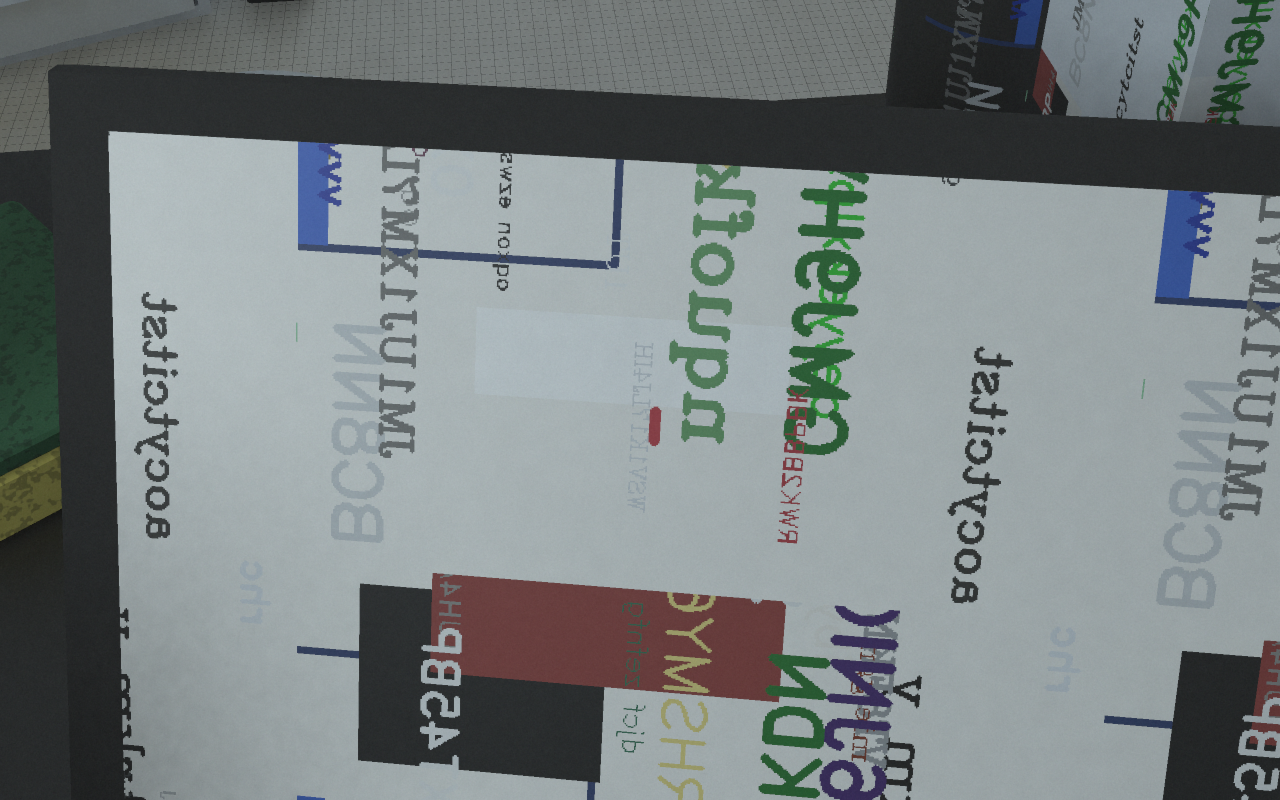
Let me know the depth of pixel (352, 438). It's roughly 22.6 centimetres from the lens.
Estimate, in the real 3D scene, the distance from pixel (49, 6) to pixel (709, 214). Roughly 189.6 centimetres in a straight line.
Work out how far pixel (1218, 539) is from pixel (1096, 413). ~2.5 centimetres
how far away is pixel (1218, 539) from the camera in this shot It's about 21.6 centimetres away.
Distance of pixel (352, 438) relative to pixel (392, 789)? Around 5.6 centimetres, point to point.
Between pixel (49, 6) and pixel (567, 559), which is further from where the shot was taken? Pixel (49, 6), it's more distant.
